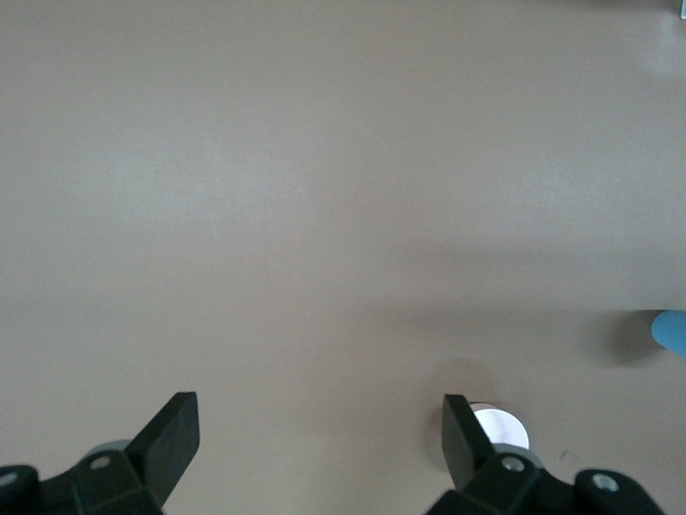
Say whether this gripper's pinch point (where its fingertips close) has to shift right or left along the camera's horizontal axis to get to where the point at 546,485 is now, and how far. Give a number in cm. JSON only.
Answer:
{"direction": "right", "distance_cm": 6.0}

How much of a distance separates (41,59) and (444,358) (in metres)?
0.709

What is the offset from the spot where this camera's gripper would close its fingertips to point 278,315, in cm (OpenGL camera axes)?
(-9.0, -1.7, -44.6)

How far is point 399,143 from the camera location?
58.7 centimetres

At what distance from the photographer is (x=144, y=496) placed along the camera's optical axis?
0.296 ft

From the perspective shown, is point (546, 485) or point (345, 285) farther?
point (345, 285)

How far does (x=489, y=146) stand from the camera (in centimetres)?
58.9

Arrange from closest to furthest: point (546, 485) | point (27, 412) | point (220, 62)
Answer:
point (546, 485), point (220, 62), point (27, 412)

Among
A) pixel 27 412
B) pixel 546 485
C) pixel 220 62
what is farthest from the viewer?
pixel 27 412

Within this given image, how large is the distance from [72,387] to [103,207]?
27.4cm

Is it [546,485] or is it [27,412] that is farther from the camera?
[27,412]

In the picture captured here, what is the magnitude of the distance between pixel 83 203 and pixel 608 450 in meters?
0.870

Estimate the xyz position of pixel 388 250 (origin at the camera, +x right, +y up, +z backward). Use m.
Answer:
(0.061, 0.017, -0.603)

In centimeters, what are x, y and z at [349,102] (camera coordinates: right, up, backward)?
(0.5, 22.3, -58.0)

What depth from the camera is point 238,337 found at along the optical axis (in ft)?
2.009

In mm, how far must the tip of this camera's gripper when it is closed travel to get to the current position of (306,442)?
515

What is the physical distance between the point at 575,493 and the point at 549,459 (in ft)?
2.133

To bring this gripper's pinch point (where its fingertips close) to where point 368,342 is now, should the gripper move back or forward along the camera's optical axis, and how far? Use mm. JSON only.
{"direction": "forward", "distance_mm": 452}

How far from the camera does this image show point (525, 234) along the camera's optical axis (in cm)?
60.3

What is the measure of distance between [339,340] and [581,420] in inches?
15.51

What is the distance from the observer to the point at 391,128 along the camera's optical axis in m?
0.585

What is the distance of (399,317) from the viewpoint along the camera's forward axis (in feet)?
2.011

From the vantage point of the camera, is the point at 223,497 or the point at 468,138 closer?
the point at 468,138

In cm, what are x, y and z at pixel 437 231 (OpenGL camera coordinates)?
(13.2, 4.5, -60.1)

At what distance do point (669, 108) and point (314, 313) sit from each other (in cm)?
58.7

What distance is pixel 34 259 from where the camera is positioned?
1.954ft

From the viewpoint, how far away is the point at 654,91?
58.5 centimetres
